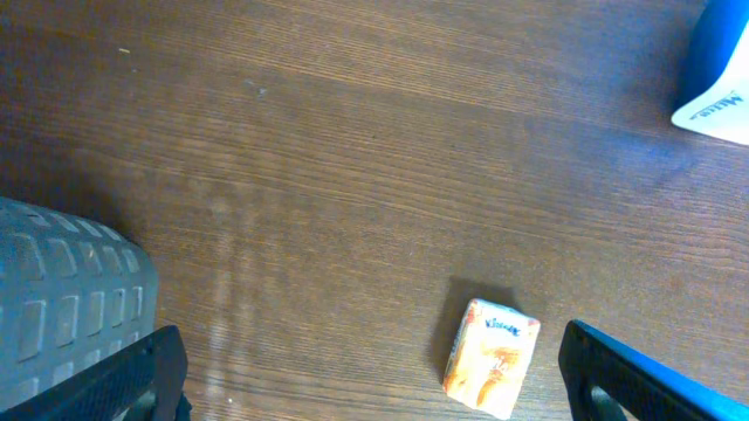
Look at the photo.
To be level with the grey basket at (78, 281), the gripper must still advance 9.7 cm.
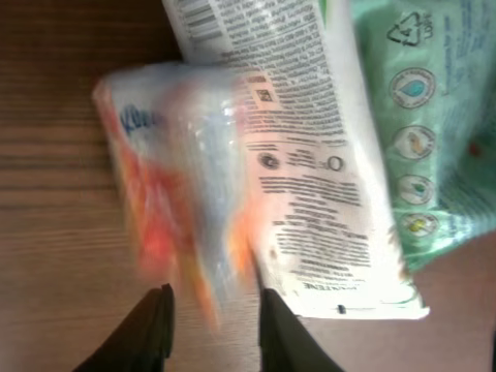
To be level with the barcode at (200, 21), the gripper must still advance 3.6 cm.
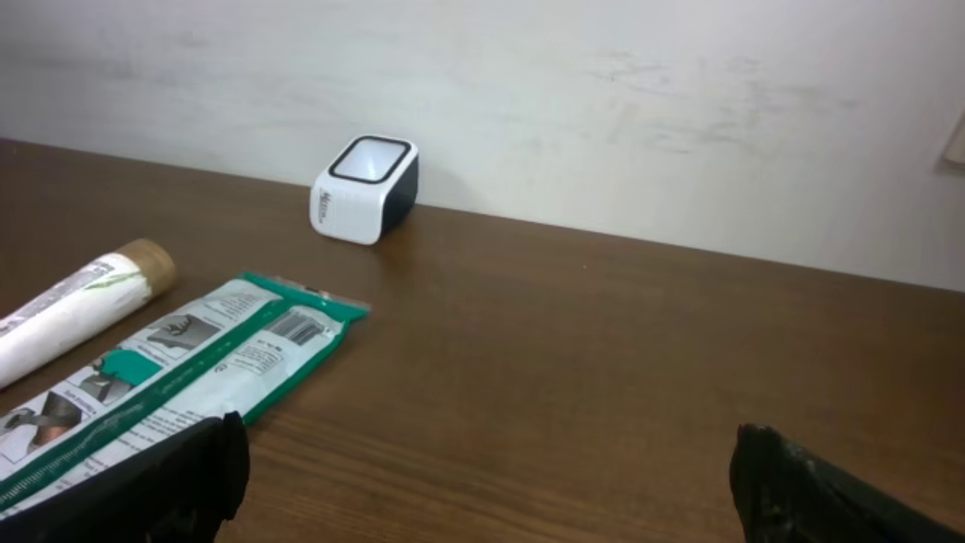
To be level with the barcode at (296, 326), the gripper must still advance 25.0 cm.
